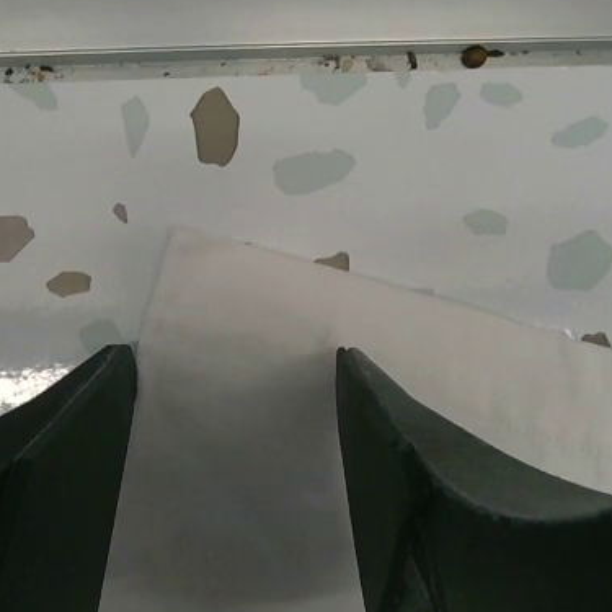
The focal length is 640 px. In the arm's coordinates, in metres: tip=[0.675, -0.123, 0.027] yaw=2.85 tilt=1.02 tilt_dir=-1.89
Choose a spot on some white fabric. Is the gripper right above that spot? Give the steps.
White fabric: pixel (230, 539)
Spot straight below the gripper: (232, 360)
Gap right in the image: about 0.000 m
Gap up in the image: about -0.042 m
Image right, in the arm's axes = (cos(yaw), sin(yaw)) = (cos(2.85), sin(2.85)) = (-0.958, 0.287)
Image up, in the arm's axes = (-sin(yaw), cos(yaw)) = (-0.287, -0.958)
Move = gap right * image right + gap up * image up = 0.000 * (-0.958, 0.287) + (-0.042) * (-0.287, -0.958) = (0.012, 0.040) m
Goal = tip + move = (0.675, -0.123) + (0.012, 0.040) = (0.687, -0.083) m
Length of the move = sqrt(0.012^2 + 0.040^2) = 0.042 m
Lined up (within 0.02 m)? 0.042 >= 0.02, so no
